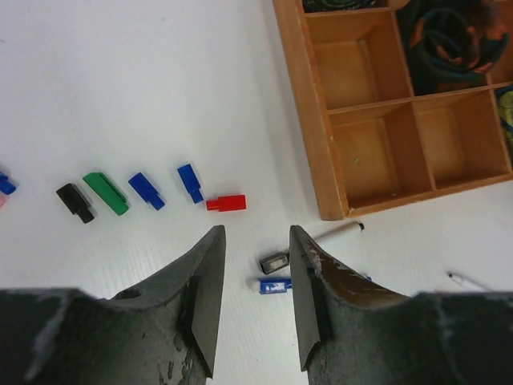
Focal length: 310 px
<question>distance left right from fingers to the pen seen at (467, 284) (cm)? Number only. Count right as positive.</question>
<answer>+20.9</answer>
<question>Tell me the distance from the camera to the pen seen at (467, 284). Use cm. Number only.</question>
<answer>31.0</answer>
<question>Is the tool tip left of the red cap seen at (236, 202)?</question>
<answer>Nope.</answer>
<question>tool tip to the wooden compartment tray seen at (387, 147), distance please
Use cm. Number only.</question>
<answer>21.4</answer>
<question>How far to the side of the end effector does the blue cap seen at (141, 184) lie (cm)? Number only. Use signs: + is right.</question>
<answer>-9.5</answer>
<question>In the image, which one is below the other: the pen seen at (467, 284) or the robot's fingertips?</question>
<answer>The pen seen at (467, 284).</answer>
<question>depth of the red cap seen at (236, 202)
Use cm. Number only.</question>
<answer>26.8</answer>
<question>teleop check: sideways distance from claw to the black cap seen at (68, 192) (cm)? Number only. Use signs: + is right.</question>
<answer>-14.9</answer>
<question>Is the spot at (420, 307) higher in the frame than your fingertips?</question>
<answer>Nope.</answer>
